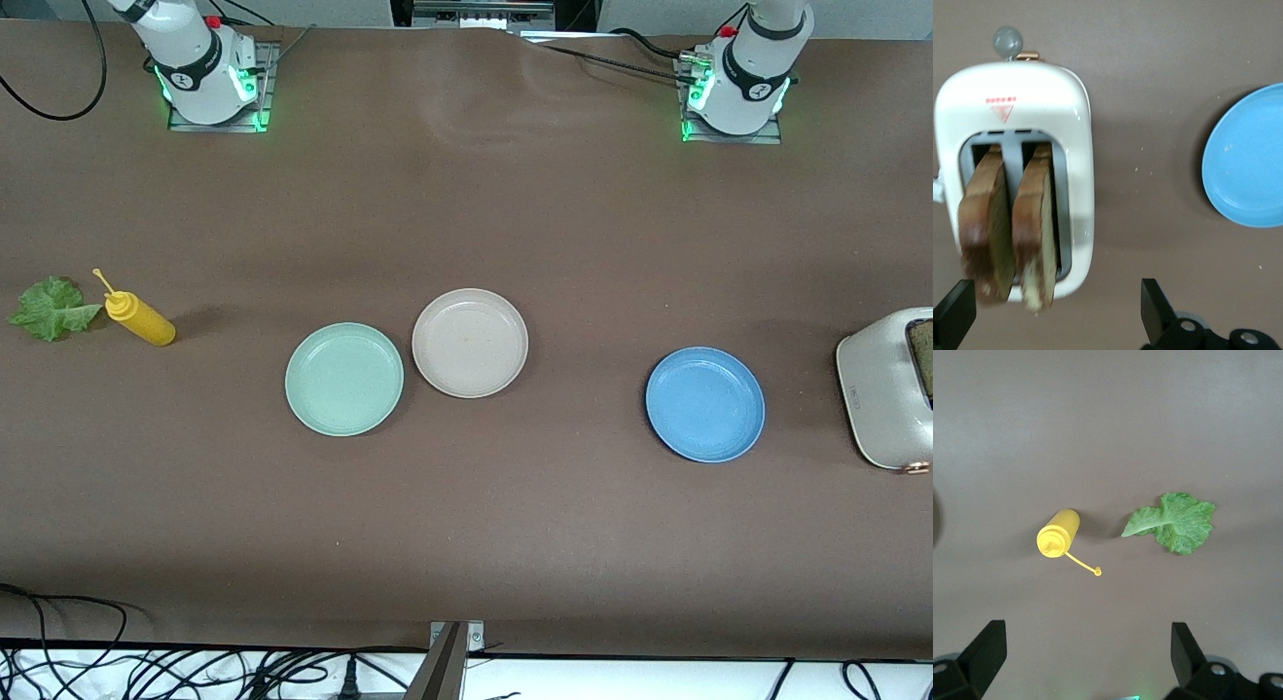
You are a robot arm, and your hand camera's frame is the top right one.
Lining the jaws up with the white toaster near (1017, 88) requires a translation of 0.034 meters to the left and 0.124 meters up.
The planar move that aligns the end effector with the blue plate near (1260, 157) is 0.262 meters to the right and 0.071 meters up.
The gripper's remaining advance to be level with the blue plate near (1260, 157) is 0.228 meters.
